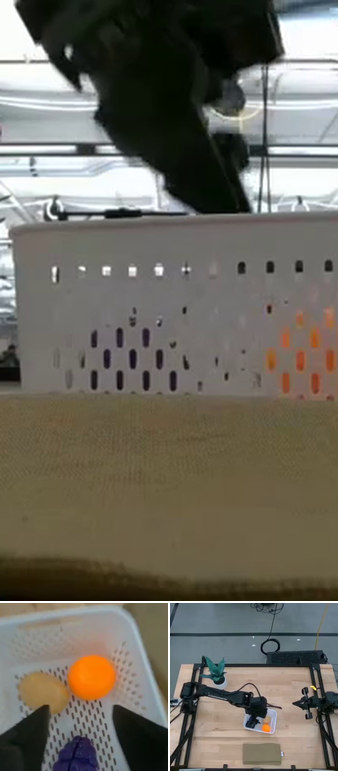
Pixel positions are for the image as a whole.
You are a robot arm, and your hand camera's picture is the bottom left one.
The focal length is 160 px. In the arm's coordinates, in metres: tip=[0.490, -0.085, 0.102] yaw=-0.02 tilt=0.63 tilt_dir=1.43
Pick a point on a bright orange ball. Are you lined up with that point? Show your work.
Bright orange ball: at (91, 677)
Going straight down, the gripper lands at: (70, 721)
Gap right in the picture ≈ 0.018 m
Gap up in the picture ≈ 0.042 m
Picture right, in the arm's axes = (cos(yaw), sin(yaw)) = (cos(-0.02), sin(-0.02)) = (1.000, -0.020)
Picture up, in the arm's axes = (-sin(yaw), cos(yaw)) = (0.020, 1.000)
Move = gap right * picture right + gap up * picture up = 0.018 * (1.000, -0.020) + 0.042 * (0.020, 1.000) = (0.019, 0.042) m
New position = tip + move = (0.490, -0.085) + (0.019, 0.042) = (0.509, -0.043) m
Length of the move = sqrt(0.019^2 + 0.042^2) = 0.046 m
Lined up (within 0.02 m)? 0.046 >= 0.02, so no
